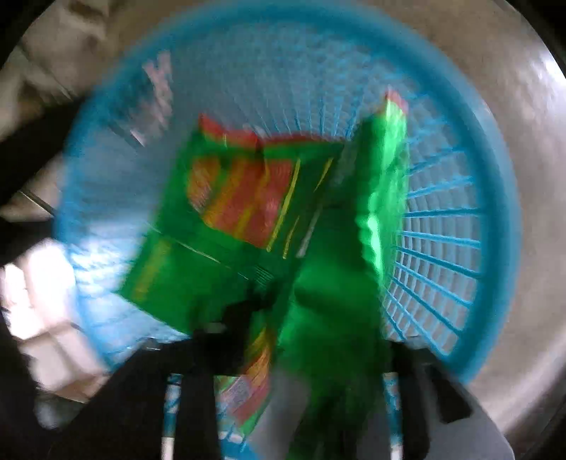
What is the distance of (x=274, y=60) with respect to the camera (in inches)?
5.80

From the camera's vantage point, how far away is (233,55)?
14.8 centimetres

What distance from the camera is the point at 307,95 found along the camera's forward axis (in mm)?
177
